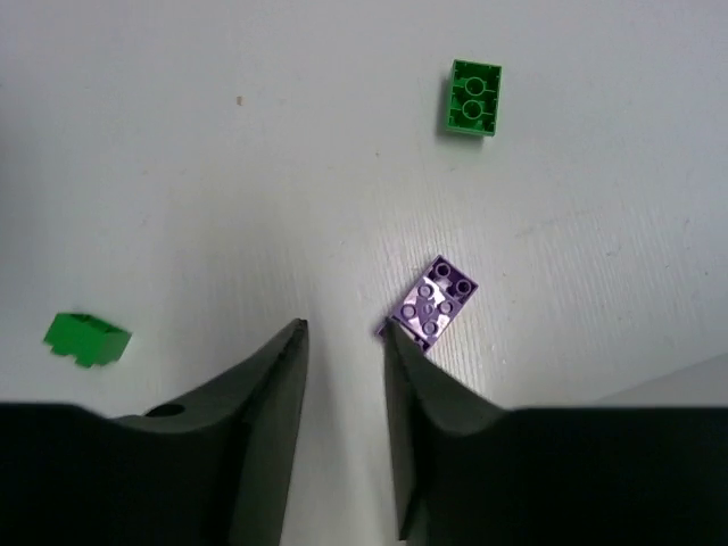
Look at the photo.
Q: Do you need to move left to be aligned with the purple lego near (440, 292)?
A: no
Q: Give me the fingertip distance to the green lego near (471, 113). Reply in plain English.
A: My estimate: 0.206 meters.
Q: What is the depth value of the purple lego near (440, 292)? Reply in plain English.
A: Close to 0.274 meters.
